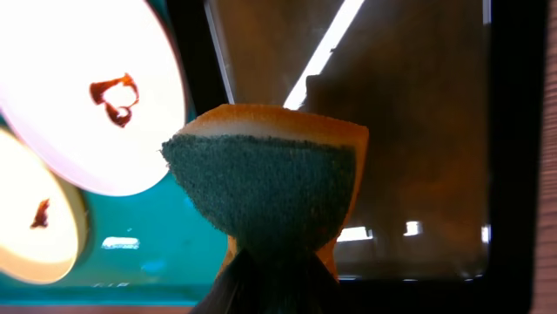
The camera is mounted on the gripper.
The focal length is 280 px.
(1) Say the depth of point (x=318, y=198). [mm] Answer in JSON.
Solution: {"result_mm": 74}
(2) Camera distance of point (x=28, y=258), in mm? Answer in JSON.
Solution: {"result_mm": 339}
(3) In this picture, how far from the camera is point (x=243, y=181), in mm? Answer in JSON.
Solution: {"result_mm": 75}
(4) Is point (x=419, y=201) less than 100 millimeters from the camera? Answer in JSON.
Solution: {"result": false}
(5) How far does point (x=66, y=110) lie from the point of view of this shot, in mm? Answer in JSON.
Solution: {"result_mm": 254}
(6) Which is the more distant of point (x=136, y=240) and point (x=226, y=71)? Answer in JSON.
Solution: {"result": "point (x=136, y=240)"}
